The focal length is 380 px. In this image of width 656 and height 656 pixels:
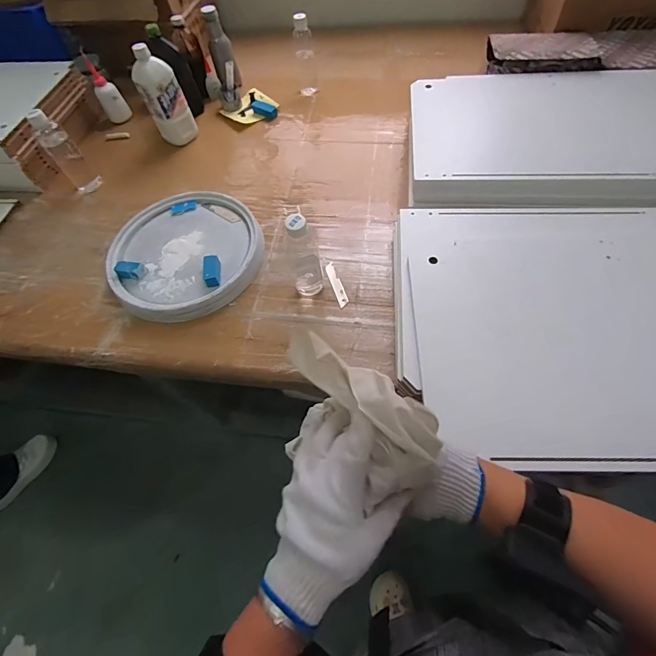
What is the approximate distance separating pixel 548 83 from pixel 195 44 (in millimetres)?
904

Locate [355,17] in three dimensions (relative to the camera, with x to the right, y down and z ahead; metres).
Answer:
(0.105, -1.190, 1.302)

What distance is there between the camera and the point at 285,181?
34.51 inches

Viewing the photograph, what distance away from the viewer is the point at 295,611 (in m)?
0.316

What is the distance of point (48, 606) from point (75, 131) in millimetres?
1383

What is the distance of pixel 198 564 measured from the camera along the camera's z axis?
1358mm

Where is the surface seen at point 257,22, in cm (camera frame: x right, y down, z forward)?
(-27.1, -118.9, 133.4)

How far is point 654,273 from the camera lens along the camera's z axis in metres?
0.684

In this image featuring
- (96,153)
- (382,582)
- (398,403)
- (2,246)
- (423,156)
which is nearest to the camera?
(398,403)

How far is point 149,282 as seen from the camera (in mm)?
728

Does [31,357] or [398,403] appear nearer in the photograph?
[398,403]

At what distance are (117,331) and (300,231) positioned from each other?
0.407 metres

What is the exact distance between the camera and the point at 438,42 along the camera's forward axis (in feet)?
3.742

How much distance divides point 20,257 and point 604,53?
1.393m

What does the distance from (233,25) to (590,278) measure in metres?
1.515

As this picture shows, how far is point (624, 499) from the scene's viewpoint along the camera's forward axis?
1.169 metres

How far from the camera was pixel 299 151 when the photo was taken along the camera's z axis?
3.019 feet

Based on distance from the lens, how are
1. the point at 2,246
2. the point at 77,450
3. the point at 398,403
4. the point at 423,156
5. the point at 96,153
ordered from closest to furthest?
the point at 398,403, the point at 423,156, the point at 2,246, the point at 96,153, the point at 77,450

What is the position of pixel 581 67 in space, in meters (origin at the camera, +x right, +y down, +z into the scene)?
(0.602, -0.623, 0.813)

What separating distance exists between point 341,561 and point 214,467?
125.3cm

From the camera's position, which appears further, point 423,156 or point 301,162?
point 301,162

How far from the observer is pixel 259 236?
756 mm
